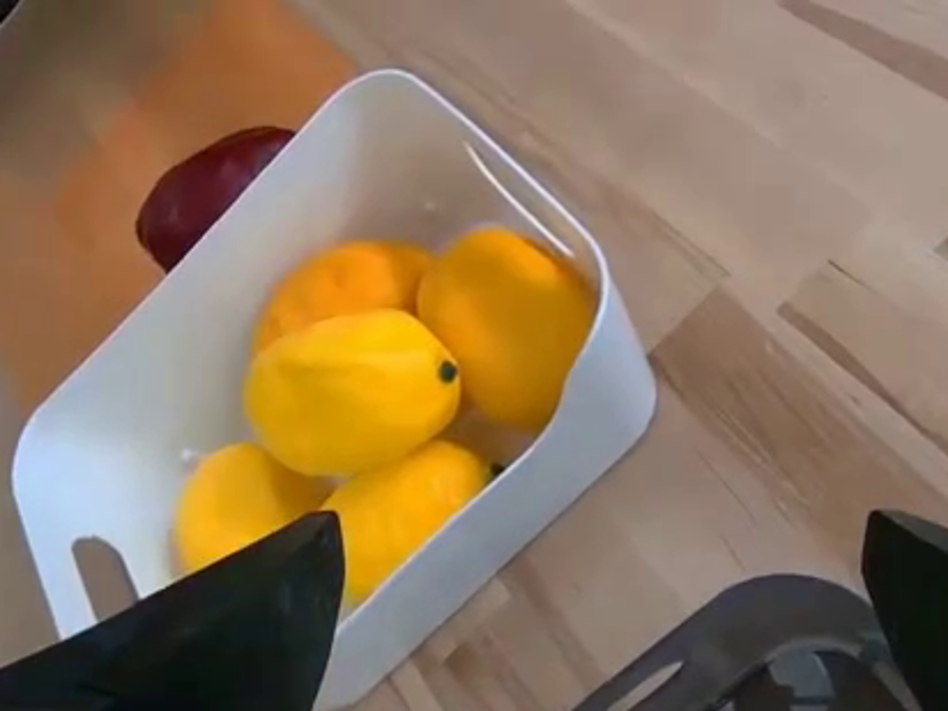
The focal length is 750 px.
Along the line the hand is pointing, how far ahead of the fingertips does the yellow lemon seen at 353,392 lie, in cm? 10.3 cm
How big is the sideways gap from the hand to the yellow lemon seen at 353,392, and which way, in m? 0.066 m to the left
